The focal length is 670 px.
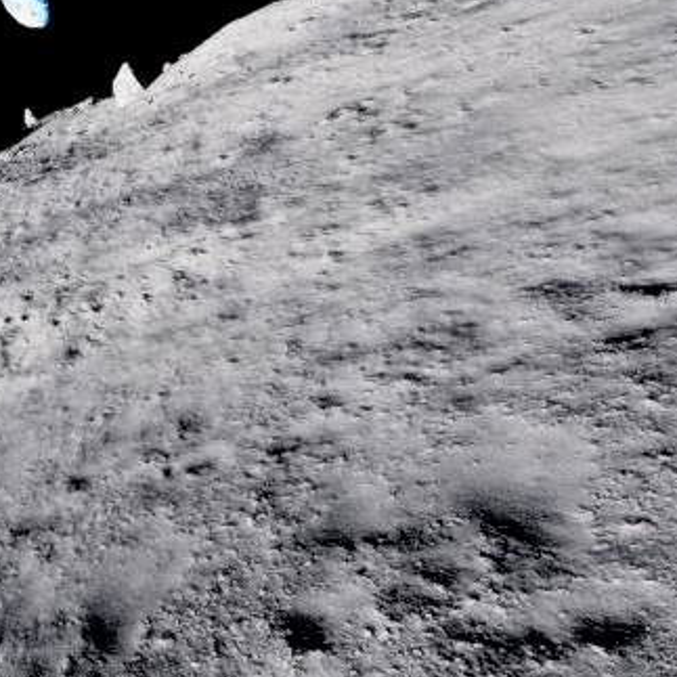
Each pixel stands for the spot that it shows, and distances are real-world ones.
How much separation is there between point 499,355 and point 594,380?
56.9 inches

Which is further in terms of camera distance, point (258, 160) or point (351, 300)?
point (258, 160)

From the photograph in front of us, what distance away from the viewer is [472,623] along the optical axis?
4.70 metres

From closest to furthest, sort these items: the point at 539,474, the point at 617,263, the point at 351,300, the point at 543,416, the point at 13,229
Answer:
the point at 539,474, the point at 543,416, the point at 617,263, the point at 351,300, the point at 13,229

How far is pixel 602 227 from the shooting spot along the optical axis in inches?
407

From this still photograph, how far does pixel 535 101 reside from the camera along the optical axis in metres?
16.7

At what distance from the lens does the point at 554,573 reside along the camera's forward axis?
16.0ft

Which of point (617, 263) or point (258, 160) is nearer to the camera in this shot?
point (617, 263)

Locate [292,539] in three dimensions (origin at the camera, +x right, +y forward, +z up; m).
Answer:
(-0.47, 6.47, -2.03)

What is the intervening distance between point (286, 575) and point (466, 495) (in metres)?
1.83

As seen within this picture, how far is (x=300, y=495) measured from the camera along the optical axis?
717cm

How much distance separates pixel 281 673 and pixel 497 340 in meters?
5.17

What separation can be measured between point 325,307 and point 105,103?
54.0 meters

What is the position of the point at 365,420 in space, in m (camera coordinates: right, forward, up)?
(0.32, 8.18, -1.03)

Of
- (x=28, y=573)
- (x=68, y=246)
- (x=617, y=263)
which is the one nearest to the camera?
(x=28, y=573)

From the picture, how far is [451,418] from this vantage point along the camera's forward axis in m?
7.47

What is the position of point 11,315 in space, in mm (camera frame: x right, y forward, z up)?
(-10234, 20666, 649)

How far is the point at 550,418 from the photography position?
6.76 m

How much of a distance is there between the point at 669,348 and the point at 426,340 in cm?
315

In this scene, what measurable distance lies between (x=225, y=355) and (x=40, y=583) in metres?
5.39

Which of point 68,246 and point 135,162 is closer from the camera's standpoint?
point 68,246

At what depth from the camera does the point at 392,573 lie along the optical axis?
5498 mm

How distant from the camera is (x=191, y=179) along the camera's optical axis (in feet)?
82.6
